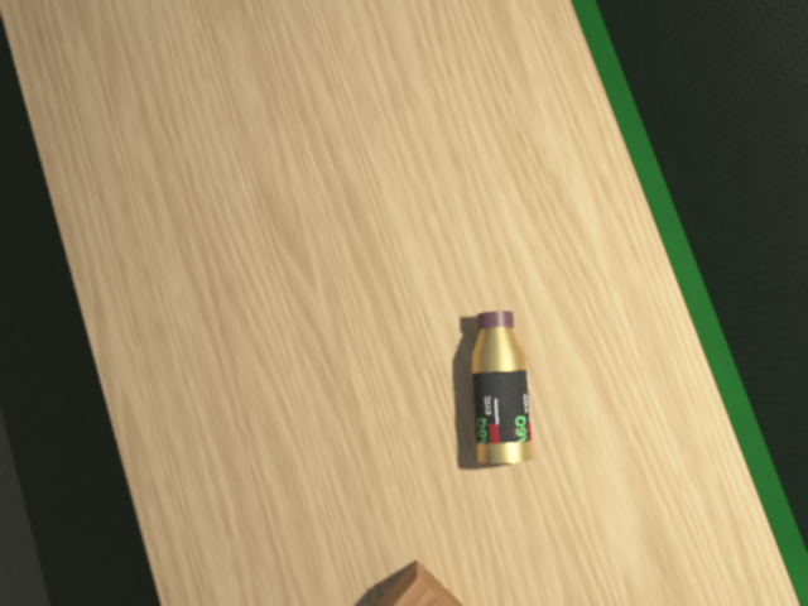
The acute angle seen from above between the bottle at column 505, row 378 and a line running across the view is 87°.
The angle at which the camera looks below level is 83°.
